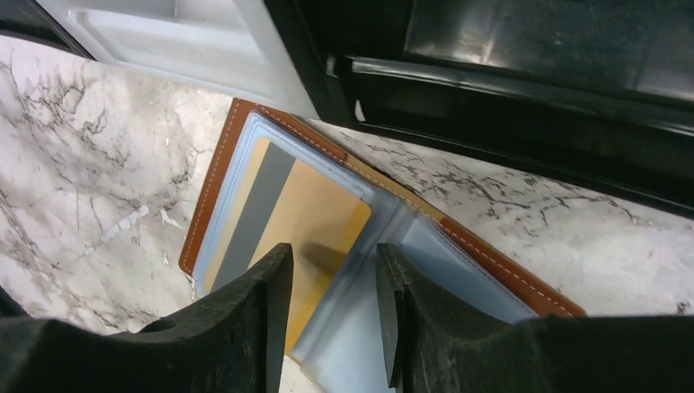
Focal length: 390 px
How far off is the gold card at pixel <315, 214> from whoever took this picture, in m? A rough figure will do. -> 0.16 m, roughly.
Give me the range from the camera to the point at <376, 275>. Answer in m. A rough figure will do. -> Estimated at 0.15 m.
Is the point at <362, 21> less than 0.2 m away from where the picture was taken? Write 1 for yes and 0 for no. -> 1
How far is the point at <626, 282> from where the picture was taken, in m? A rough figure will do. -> The camera is 0.12 m from the point at <626, 282>.
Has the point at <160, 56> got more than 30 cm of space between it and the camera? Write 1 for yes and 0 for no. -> 0
